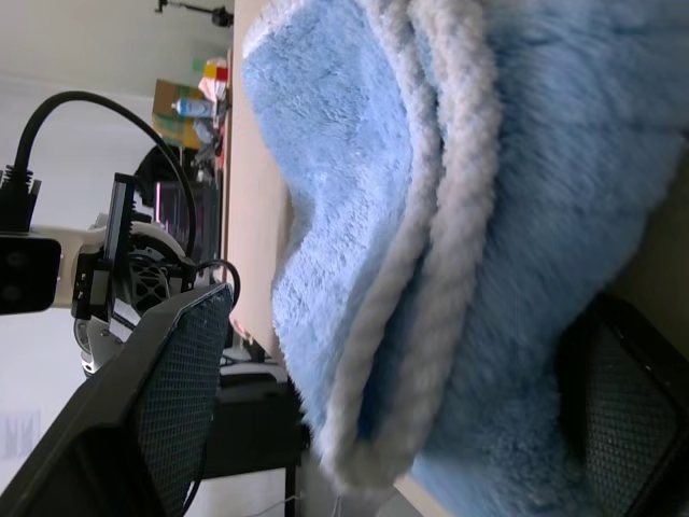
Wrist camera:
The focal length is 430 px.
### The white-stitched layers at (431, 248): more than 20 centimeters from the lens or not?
no

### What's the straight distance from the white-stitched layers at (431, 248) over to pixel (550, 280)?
From the white-stitched layers at (431, 248) to pixel (550, 280) it is 1.9 centimeters.

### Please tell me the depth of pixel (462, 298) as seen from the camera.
Pixel (462, 298) is at a depth of 6.1 centimeters.

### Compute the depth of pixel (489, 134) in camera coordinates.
Looking through the camera, pixel (489, 134) is about 6.1 centimeters away.

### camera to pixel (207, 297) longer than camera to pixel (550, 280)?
yes

